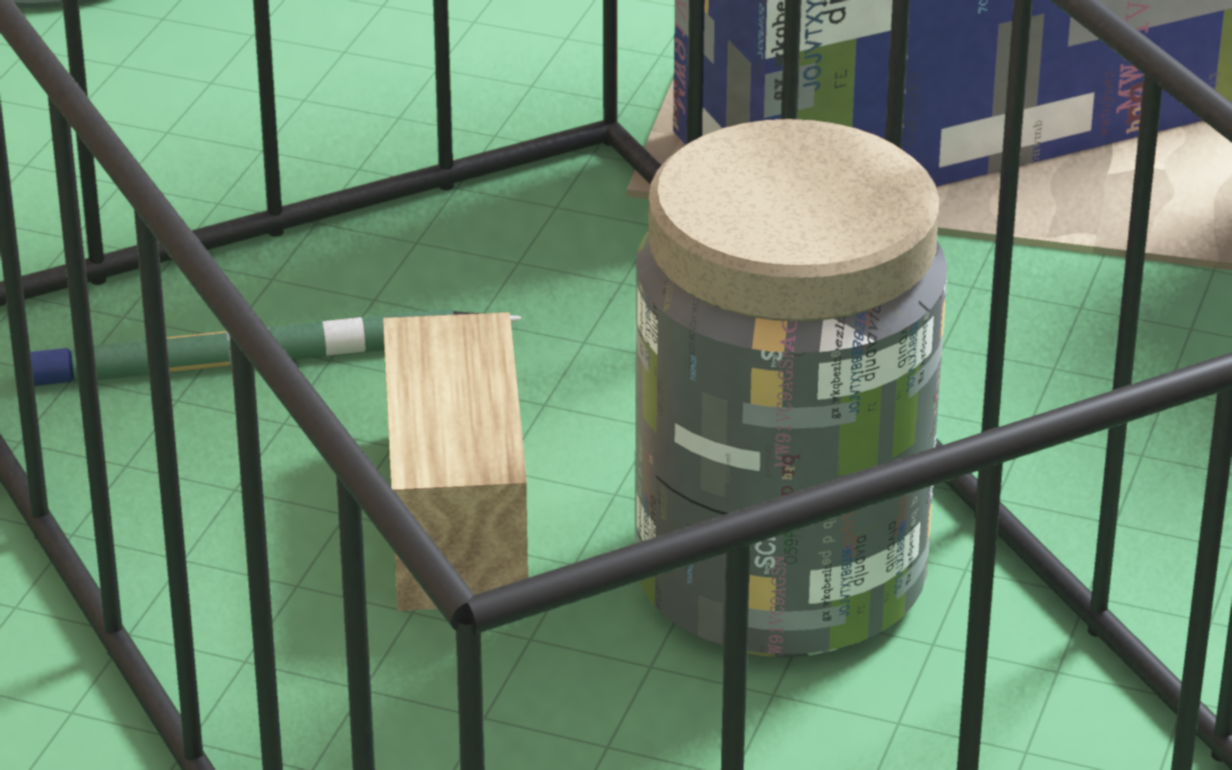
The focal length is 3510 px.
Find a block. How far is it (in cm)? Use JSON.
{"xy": [458, 446], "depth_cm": 84.0}
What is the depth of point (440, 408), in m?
0.852
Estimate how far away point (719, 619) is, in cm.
82.3
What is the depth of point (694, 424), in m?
0.796
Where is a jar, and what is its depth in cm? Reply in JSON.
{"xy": [788, 372], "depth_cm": 77.8}
